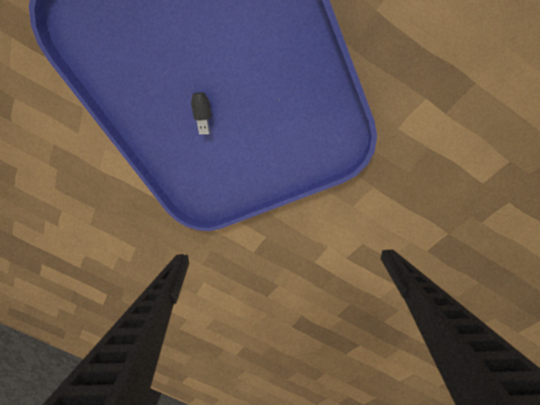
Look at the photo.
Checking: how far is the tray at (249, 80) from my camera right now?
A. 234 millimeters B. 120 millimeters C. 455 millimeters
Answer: A
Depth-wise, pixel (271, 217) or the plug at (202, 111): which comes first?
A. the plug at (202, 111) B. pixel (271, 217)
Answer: A
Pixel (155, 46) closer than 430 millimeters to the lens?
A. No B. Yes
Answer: B
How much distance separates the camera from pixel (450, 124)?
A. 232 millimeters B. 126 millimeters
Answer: A
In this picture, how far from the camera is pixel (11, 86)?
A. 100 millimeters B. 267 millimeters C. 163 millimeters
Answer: B
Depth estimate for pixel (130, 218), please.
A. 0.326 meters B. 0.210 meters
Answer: A
